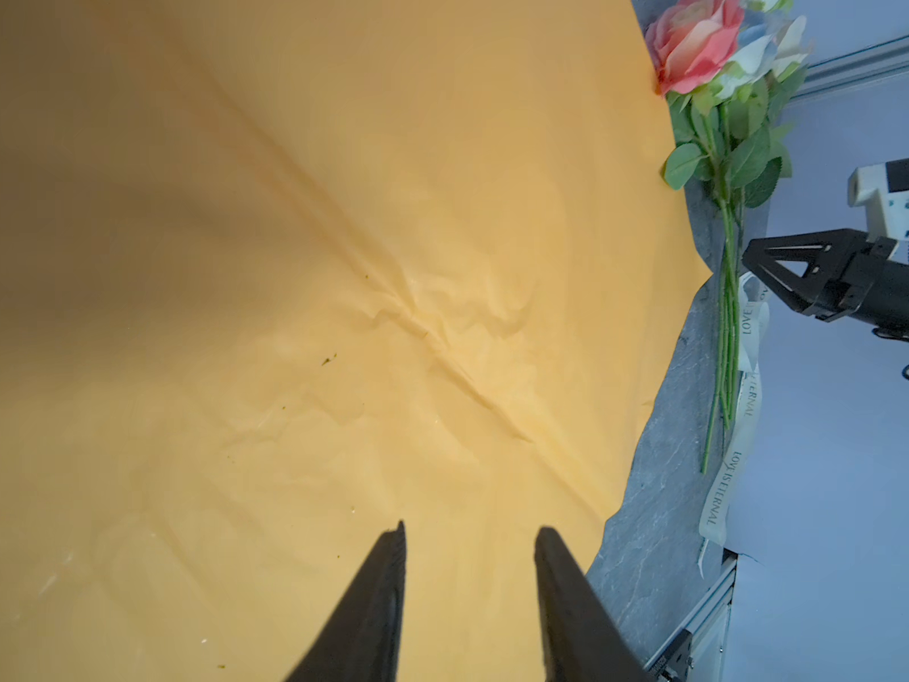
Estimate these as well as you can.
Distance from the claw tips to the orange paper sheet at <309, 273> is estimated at 11.4 centimeters.
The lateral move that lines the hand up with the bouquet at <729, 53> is 20.3 centimeters right.
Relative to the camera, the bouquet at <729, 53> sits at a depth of 28.2 centimeters.
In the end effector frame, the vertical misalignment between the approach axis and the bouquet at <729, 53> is 13.5 centimeters up.
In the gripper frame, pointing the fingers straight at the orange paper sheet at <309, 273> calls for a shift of 6.0 centimeters left and 3.9 centimeters up.
